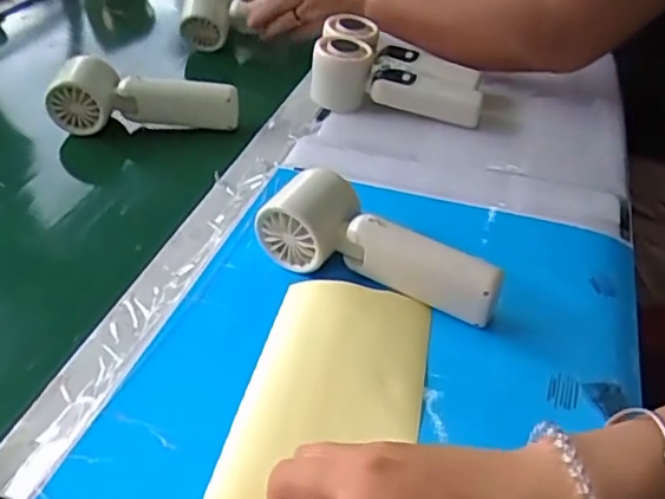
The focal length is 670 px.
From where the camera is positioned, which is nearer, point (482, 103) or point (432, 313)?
point (432, 313)

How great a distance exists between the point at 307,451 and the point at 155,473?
3.59 inches

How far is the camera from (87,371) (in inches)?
16.08

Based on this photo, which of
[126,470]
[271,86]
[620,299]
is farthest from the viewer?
[271,86]

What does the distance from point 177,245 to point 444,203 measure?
209 mm

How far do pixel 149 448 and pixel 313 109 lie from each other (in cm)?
38.8

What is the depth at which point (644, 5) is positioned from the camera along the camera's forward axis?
641mm

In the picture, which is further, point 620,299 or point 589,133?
point 589,133

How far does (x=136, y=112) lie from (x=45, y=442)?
1.143ft

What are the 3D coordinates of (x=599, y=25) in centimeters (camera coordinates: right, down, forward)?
(27.5, -23.0, 67.4)

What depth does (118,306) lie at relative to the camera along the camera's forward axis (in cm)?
45.2

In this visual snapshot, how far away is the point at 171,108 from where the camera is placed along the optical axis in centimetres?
63.0

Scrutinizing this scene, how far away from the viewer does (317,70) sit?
624 millimetres

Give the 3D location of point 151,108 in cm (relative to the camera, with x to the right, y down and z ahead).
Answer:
(-16.6, -13.0, 63.0)

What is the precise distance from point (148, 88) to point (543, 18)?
0.393 meters

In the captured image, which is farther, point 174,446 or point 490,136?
point 490,136

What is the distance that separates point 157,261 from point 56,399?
12.4 cm

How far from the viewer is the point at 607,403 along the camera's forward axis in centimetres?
38.6

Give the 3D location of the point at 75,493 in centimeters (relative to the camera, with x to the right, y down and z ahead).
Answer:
(-12.5, 11.9, 33.6)

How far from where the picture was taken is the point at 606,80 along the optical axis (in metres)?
0.689

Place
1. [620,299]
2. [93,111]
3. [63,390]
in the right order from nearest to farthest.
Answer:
[63,390], [620,299], [93,111]

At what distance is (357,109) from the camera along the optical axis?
654mm

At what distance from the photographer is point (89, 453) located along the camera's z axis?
35.2 centimetres
